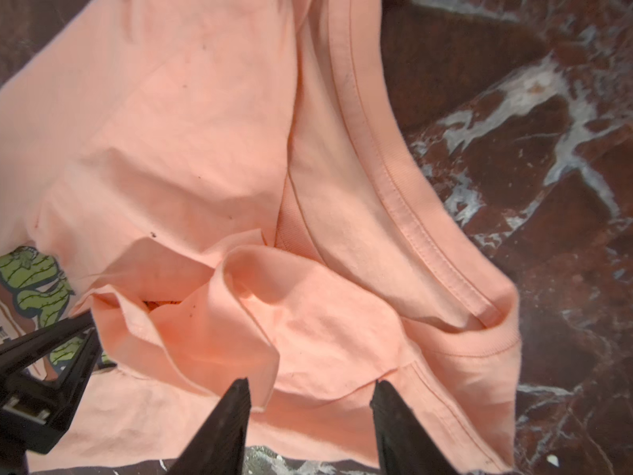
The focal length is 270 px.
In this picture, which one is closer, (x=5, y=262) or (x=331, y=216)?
(x=331, y=216)

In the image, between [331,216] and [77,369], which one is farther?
[77,369]

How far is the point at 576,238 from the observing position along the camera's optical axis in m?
0.14

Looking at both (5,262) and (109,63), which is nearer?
(109,63)

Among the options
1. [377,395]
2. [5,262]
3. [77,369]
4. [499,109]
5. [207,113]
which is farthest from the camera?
[5,262]

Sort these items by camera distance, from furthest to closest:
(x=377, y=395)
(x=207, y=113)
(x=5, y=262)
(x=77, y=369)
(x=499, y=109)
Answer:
(x=5, y=262), (x=77, y=369), (x=207, y=113), (x=499, y=109), (x=377, y=395)

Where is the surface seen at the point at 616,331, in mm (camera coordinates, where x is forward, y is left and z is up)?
(141, -153, -45)

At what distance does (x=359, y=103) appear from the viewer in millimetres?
140

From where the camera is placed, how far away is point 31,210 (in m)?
0.21

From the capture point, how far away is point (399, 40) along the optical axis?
5.15 inches

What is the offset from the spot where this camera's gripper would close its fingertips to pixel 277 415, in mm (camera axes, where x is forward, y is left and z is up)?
(87, 23, -63)

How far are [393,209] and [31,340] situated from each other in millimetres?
250

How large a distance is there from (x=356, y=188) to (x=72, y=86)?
0.20 m

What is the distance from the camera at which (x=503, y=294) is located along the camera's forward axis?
0.14 metres

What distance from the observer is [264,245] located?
14.1 cm

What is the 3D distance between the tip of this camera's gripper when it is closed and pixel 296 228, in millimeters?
90

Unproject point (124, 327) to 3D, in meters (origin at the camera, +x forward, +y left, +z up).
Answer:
(0.167, 0.124, -0.054)

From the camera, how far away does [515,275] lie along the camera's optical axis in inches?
5.72

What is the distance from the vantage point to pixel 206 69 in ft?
0.50

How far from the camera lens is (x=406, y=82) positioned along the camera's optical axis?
0.13m

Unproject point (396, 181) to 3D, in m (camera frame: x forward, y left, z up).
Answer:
(0.145, -0.042, 0.028)

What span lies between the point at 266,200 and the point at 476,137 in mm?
115

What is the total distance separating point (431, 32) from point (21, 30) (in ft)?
0.84

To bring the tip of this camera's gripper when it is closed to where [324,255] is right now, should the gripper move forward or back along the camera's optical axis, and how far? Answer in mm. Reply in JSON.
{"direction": "forward", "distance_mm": 70}

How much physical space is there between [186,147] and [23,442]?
205 mm

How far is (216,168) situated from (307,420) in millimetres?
165

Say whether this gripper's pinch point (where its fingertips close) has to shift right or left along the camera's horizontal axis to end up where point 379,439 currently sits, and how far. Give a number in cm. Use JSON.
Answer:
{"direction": "right", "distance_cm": 2.4}
